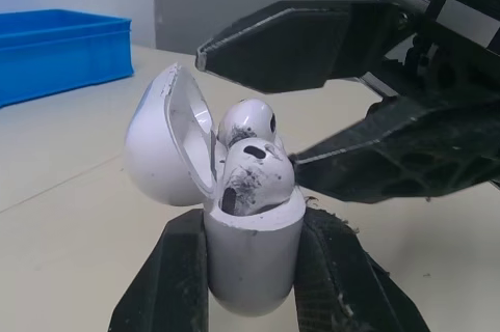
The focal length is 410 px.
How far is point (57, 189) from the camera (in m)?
0.330
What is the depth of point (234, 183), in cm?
7.7
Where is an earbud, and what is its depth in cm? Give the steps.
Pixel: (258, 180)
Edges: (224, 176), (293, 176)
Size in pixels = 293 − 224 = 69 px
Actual size ≈ 1.3 cm
Depth = focal length × actual size ÷ size in pixels = 410 × 1.3 ÷ 69 = 7.7 cm
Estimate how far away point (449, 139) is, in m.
0.096
